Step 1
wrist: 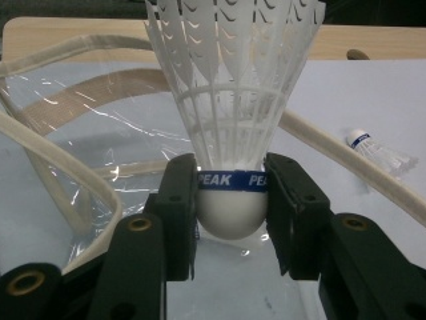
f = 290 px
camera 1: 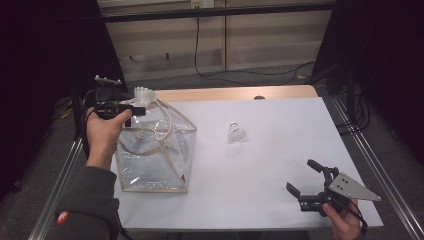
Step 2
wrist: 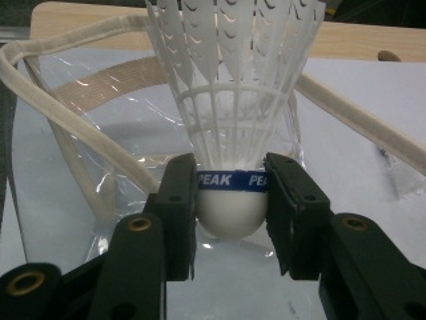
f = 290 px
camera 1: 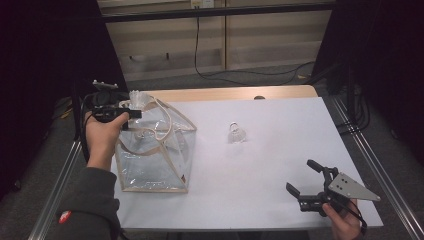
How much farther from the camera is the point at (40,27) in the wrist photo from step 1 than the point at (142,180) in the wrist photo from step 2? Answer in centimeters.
23.5 centimetres.
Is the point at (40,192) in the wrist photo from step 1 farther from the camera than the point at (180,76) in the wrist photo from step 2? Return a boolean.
True
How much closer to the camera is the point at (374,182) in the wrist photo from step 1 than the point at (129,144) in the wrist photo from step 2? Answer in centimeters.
15.8 centimetres.
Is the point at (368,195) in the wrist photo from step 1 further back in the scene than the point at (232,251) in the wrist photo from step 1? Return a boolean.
True
